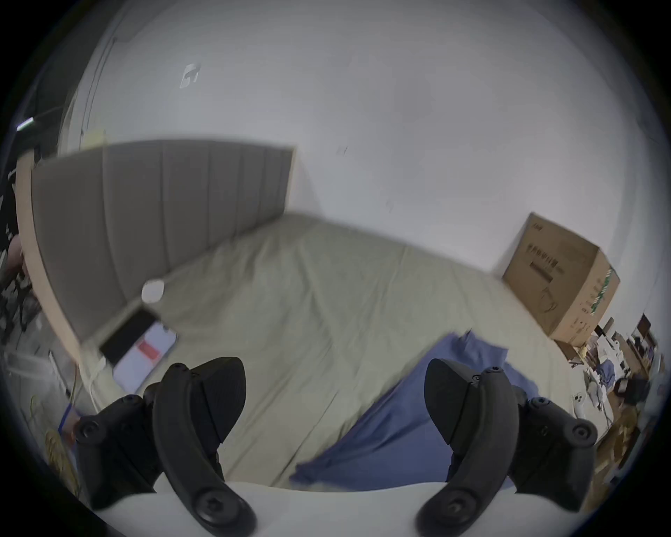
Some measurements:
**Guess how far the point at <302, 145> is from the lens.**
around 98.7cm

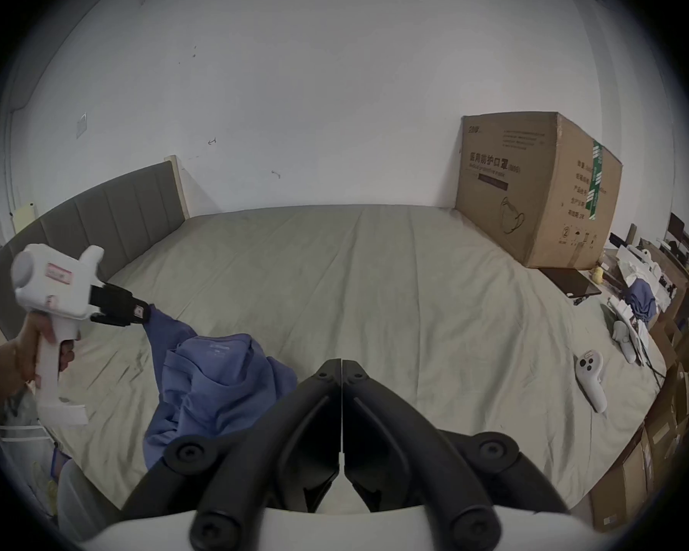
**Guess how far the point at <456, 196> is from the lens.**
around 101.5cm

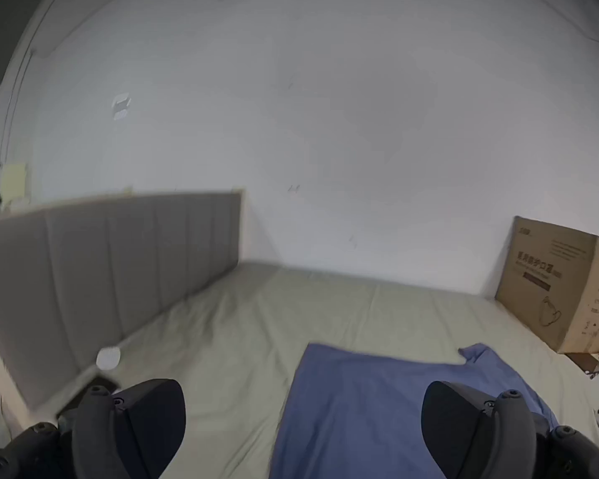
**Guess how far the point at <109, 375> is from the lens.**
around 34.4cm

